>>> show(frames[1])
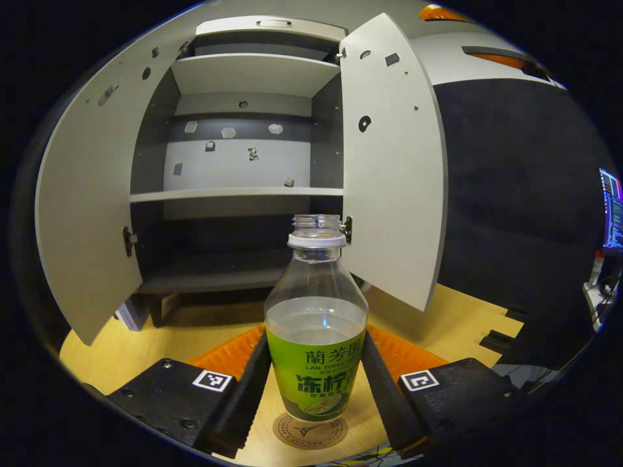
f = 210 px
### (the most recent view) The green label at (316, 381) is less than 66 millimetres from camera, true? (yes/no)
no

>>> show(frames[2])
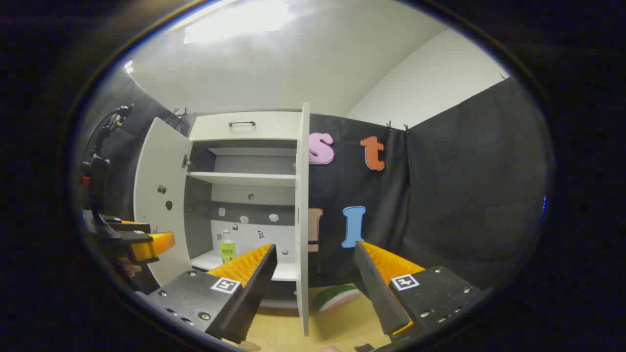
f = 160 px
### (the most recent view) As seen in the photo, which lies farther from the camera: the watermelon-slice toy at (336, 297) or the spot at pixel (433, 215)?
spot at pixel (433, 215)

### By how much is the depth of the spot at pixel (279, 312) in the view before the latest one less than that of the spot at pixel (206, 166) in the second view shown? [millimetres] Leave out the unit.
556

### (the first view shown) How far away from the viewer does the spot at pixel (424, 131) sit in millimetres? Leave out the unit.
227

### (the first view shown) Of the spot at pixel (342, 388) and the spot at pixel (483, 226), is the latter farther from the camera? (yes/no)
yes

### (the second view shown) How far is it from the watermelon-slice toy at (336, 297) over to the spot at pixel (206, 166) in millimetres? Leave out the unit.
1056

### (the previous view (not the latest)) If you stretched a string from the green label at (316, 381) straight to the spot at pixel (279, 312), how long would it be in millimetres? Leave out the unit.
54

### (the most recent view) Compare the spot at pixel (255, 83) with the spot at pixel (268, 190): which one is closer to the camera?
spot at pixel (268, 190)

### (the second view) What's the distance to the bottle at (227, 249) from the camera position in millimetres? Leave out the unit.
478

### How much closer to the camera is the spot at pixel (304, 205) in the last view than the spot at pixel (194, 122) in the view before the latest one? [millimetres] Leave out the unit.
209

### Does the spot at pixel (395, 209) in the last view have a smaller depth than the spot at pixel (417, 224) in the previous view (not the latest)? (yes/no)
no

